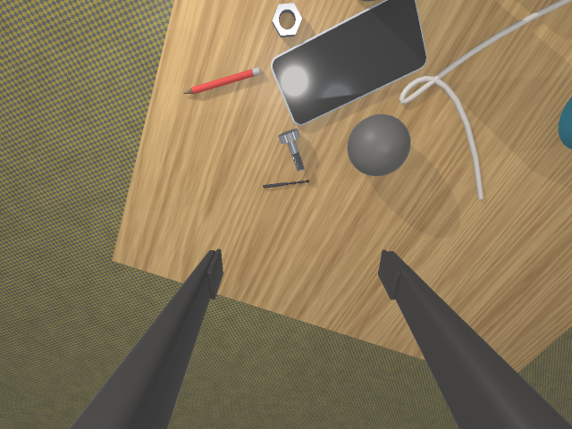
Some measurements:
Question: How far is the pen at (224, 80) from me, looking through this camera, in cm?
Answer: about 29.7 centimeters

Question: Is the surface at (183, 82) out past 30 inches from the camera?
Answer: no

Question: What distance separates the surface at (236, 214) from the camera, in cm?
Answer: about 37.1 centimeters

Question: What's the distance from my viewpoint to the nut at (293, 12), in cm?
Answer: about 26.9 centimeters

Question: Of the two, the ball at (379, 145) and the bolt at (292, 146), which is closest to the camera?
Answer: the ball

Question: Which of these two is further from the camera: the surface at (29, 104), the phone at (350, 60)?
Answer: the surface at (29, 104)

